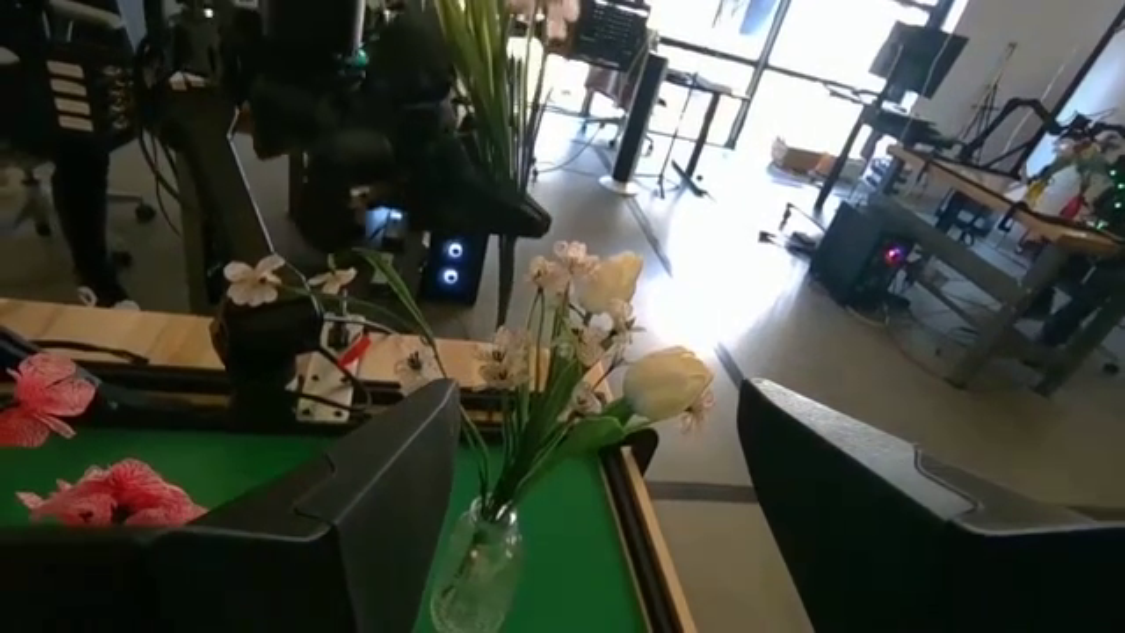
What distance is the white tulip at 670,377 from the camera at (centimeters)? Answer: 27.5cm
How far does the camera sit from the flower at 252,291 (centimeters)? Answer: 50.3cm
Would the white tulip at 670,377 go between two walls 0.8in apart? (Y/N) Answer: N
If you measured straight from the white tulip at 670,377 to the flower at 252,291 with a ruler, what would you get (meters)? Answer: 0.401m
